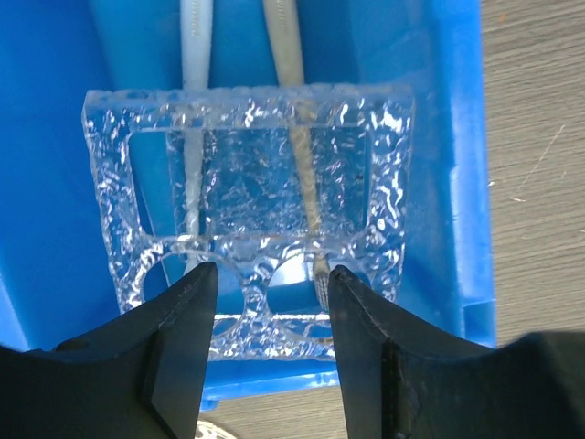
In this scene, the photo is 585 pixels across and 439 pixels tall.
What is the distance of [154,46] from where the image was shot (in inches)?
7.78

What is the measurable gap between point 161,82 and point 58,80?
2.22 inches

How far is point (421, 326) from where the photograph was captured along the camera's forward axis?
88mm

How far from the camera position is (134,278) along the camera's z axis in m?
0.138

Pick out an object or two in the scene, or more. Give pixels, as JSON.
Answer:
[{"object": "small clear tray", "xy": [247, 187]}]

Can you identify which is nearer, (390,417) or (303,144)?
(390,417)

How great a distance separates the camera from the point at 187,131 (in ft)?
0.409

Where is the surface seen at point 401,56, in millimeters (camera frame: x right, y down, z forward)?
(33, -49, 119)

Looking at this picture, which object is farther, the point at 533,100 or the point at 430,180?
the point at 533,100

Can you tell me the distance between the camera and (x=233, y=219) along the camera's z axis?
137 mm

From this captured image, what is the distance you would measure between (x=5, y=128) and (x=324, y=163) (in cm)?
10.3

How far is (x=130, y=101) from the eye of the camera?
0.388 ft

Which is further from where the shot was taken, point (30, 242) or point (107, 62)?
point (107, 62)

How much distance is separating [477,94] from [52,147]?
0.142 m

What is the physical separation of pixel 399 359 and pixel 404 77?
3.45 inches

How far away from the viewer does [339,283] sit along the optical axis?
0.123 metres

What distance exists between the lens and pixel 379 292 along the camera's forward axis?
13.9 centimetres

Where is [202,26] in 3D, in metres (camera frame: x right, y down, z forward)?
(-0.043, -0.092, 0.188)
